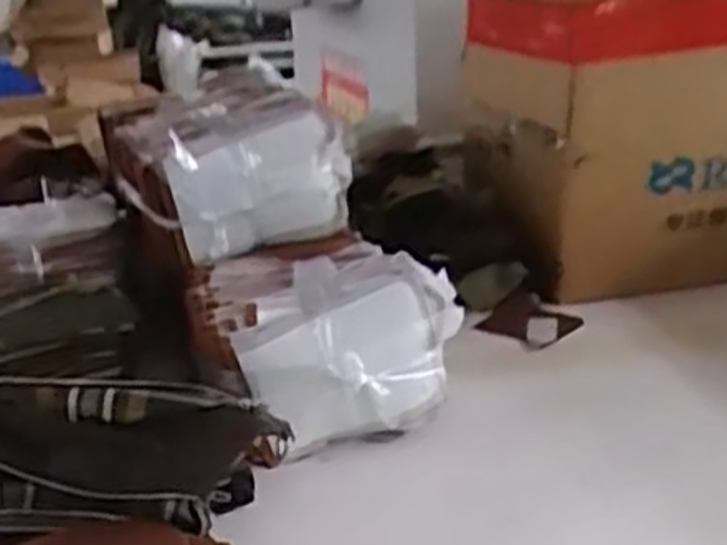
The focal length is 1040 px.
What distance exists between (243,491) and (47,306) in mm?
267

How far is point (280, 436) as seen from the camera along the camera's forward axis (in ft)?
2.578

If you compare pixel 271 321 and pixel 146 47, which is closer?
pixel 271 321

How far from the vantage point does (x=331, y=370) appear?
34.97 inches

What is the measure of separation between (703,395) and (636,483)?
0.740ft

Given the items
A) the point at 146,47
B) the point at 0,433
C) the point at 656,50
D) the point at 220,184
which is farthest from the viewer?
the point at 146,47

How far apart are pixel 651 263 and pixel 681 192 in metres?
0.085

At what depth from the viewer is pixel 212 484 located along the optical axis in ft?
2.532

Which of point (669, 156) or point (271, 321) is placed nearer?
point (271, 321)

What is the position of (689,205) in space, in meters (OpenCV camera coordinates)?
(0.355, -0.070, 1.190)

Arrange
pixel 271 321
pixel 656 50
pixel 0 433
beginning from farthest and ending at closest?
pixel 656 50, pixel 271 321, pixel 0 433

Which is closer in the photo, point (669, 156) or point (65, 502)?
point (65, 502)

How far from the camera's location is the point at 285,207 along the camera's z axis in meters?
1.046

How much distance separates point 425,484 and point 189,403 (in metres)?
0.204

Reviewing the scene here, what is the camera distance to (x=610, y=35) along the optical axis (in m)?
1.089

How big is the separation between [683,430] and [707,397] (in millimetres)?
87

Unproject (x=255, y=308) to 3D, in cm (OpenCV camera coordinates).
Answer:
(-9.2, 3.0, 87.1)

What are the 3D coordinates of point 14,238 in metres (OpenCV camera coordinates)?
(-0.357, -0.035, 1.041)

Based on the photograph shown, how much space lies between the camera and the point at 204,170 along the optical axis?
99.2 cm

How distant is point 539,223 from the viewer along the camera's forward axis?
117.4 cm

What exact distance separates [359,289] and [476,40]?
1.683 ft

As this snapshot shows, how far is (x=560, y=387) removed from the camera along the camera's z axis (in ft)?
3.428

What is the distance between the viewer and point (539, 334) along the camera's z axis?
112.6cm
